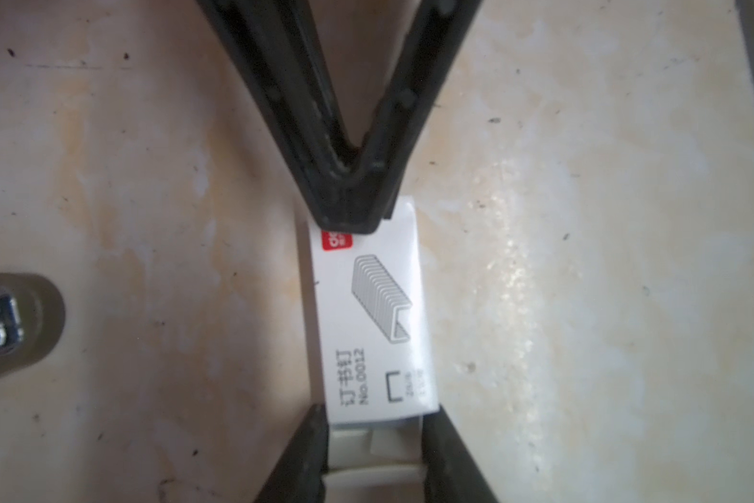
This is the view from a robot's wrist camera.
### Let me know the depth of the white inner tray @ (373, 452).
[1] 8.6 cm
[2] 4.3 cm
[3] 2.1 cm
[1] 8.6 cm

